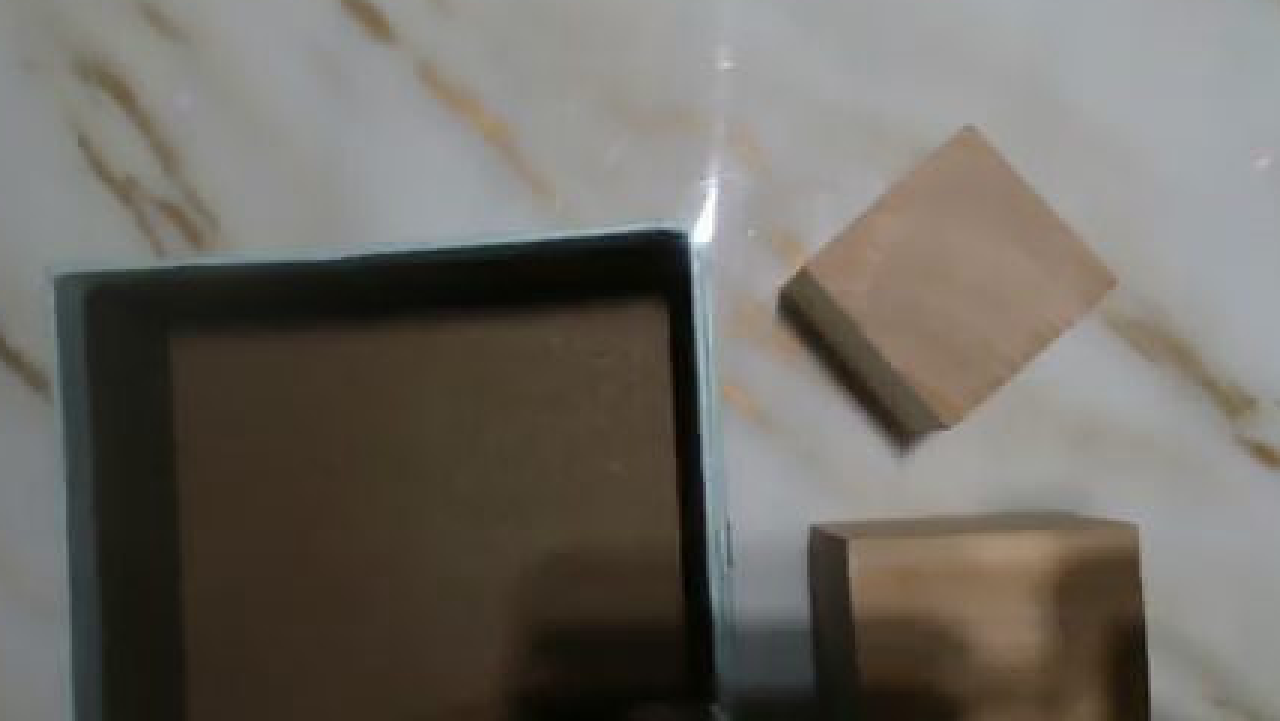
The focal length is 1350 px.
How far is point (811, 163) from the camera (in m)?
0.353
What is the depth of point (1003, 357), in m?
0.297
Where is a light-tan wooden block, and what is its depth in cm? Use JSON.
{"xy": [958, 279], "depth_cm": 29.9}
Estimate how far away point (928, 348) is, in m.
0.300
